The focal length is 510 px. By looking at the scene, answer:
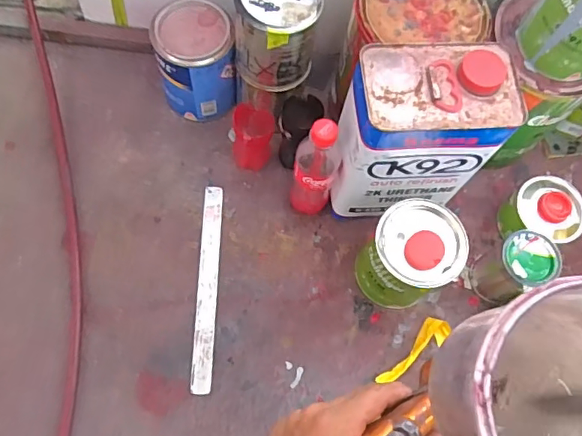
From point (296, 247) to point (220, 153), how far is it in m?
0.18

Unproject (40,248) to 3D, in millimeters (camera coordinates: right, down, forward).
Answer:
(-343, 42, 694)

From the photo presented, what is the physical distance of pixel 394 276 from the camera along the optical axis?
0.60 meters

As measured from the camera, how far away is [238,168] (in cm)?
76.1

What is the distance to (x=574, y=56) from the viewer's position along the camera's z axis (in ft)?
1.98

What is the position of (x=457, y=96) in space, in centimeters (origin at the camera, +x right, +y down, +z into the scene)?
(17.5, -12.7, 54.1)

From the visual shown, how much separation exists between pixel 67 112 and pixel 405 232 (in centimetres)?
52.9

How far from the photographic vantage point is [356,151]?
577 mm

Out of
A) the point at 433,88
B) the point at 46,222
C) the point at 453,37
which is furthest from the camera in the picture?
the point at 46,222

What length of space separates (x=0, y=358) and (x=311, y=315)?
402 millimetres

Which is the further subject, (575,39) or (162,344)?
(162,344)

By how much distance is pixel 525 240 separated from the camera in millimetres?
652

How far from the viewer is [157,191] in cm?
74.5

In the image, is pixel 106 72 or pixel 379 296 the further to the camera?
pixel 106 72

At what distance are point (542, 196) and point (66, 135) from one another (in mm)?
690

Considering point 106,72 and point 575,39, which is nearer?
point 575,39

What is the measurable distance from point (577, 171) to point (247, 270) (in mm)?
550

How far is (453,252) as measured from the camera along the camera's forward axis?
23.49 inches

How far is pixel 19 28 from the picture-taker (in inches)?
32.40

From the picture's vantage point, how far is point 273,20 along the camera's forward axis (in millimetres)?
601

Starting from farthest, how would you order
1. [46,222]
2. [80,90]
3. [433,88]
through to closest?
1. [80,90]
2. [46,222]
3. [433,88]

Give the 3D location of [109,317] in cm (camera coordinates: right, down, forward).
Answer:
(-23.8, 13.0, 65.8)

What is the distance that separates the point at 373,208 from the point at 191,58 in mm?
315
